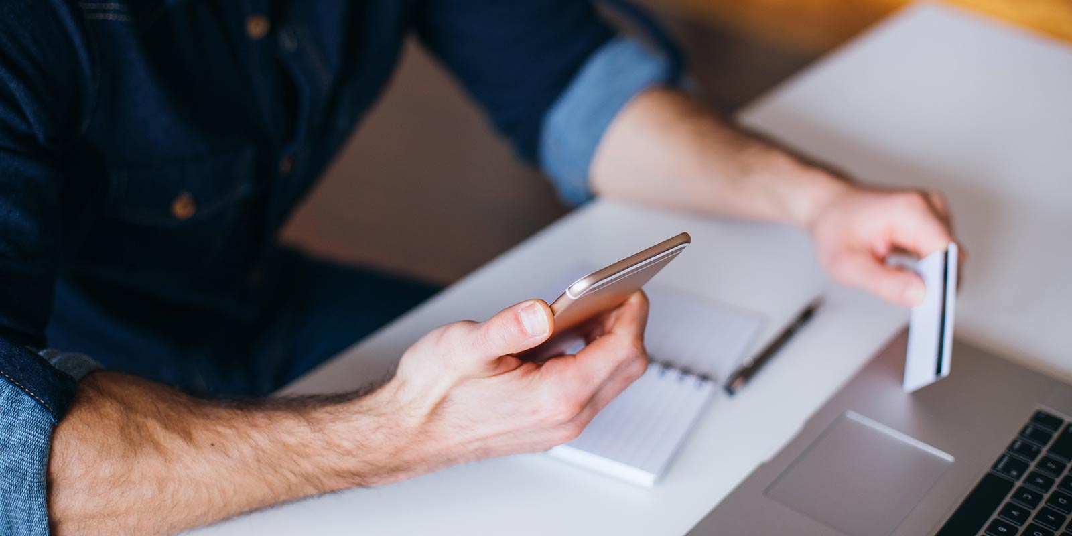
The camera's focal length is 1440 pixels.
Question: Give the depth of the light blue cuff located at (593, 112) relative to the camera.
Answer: Looks like 1071mm.

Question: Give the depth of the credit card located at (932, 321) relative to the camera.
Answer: Looks like 825mm.

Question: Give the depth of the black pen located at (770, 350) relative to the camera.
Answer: Looks like 877mm.

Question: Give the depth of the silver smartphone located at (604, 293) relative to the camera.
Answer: Looks like 734mm.

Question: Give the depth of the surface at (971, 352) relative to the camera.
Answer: Looks like 871mm.

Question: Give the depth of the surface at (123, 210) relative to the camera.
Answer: Looks like 938mm.

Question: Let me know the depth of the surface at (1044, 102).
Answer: Estimated at 1108mm.

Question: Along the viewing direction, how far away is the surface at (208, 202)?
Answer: Approximately 979mm.

